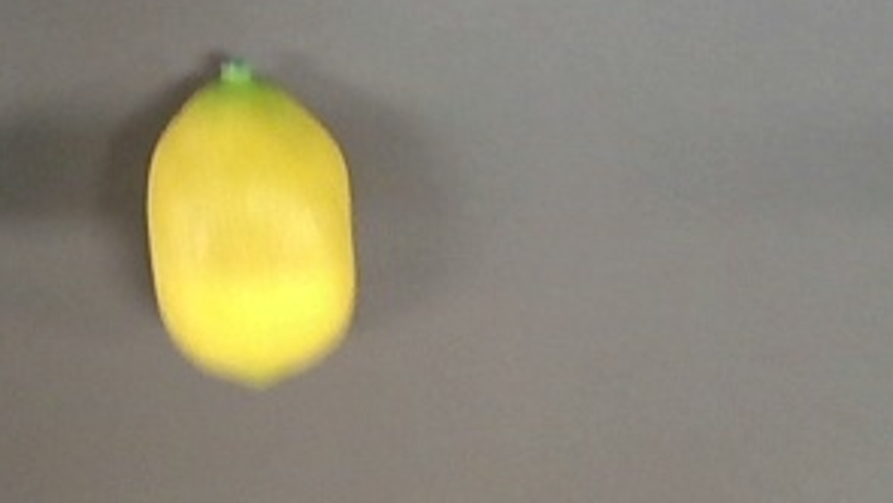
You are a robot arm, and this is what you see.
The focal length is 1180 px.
How long is the lemon please?
A: 45 millimeters B: 21 millimeters C: 95 millimeters
Answer:
C
Edge to edge, how wide is the lemon?
A: 57 millimeters B: 96 millimeters C: 162 millimeters
Answer:
A
